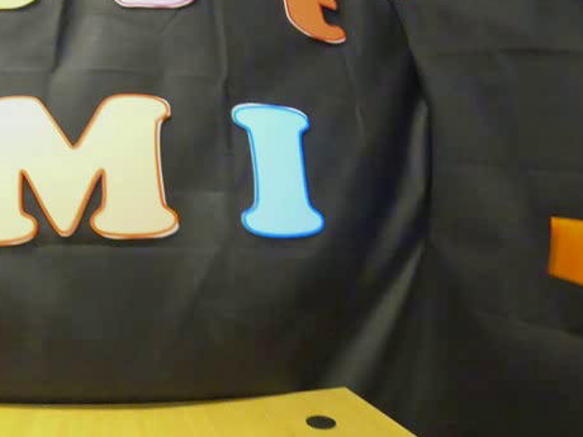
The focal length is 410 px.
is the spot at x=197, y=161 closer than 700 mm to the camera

Yep

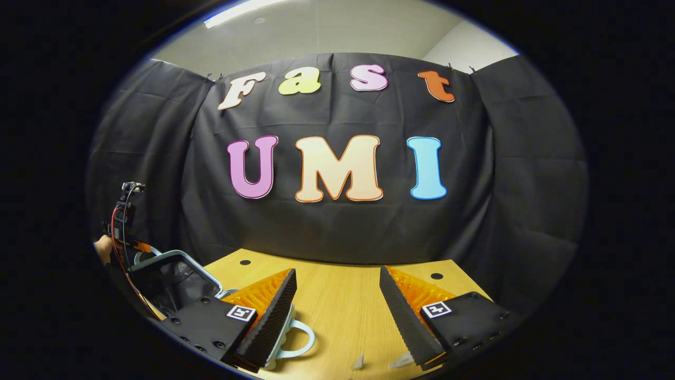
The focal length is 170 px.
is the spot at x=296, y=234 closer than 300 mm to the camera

Nope

